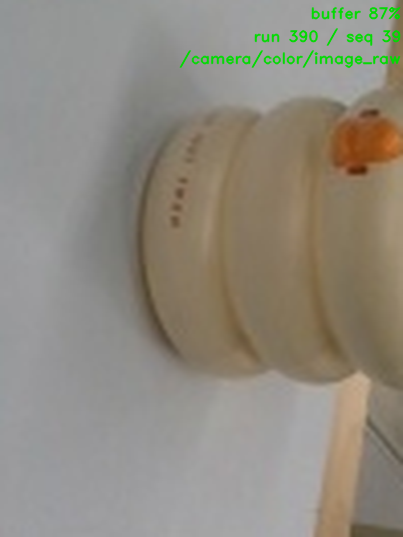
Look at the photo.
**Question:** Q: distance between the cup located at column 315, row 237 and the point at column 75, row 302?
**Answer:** 78 millimetres.

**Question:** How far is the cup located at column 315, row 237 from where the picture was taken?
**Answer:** 276 millimetres.

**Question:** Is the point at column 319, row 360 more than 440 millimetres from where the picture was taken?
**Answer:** No.

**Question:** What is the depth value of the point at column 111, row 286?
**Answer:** 299 millimetres.

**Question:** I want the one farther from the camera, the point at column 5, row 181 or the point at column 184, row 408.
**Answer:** The point at column 184, row 408.

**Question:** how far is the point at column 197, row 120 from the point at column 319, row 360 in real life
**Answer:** 96 millimetres.

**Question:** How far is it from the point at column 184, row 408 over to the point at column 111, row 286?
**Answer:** 67 millimetres.

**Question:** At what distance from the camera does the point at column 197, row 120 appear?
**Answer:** 319 millimetres.

